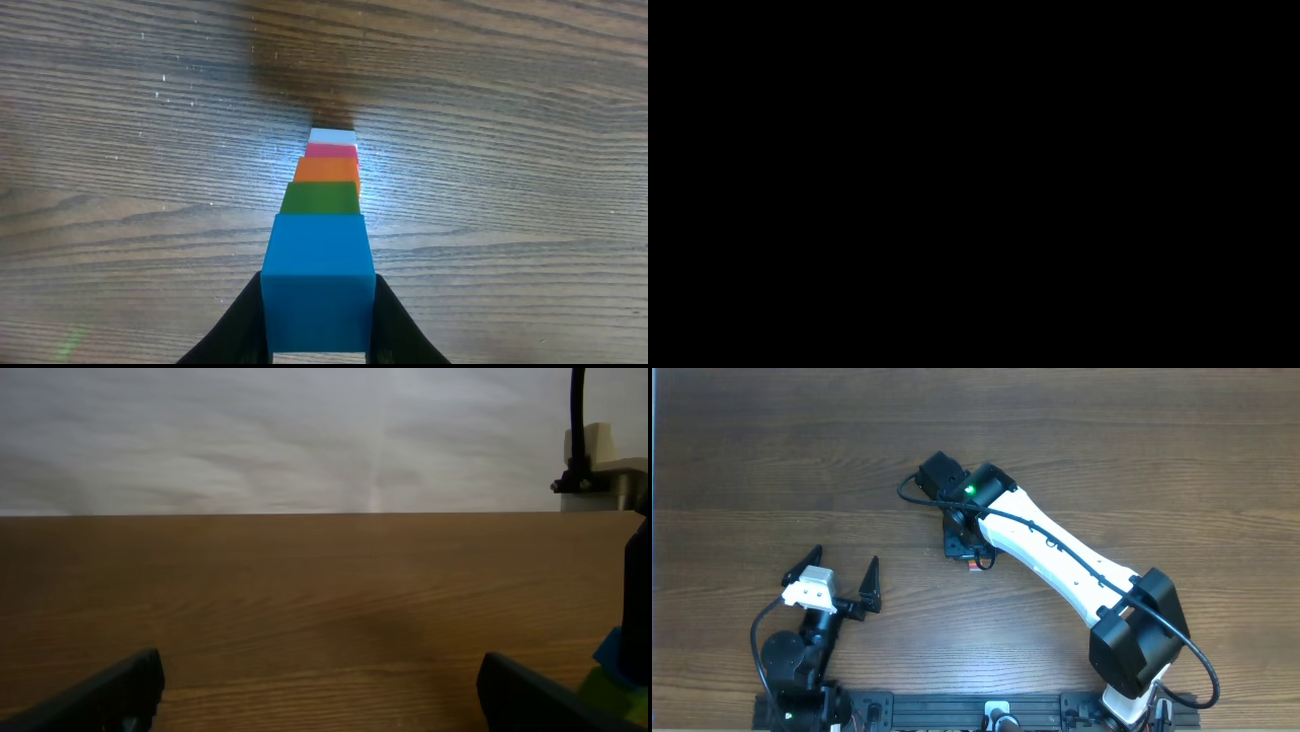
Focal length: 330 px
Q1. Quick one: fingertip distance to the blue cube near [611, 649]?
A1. 21.4 cm

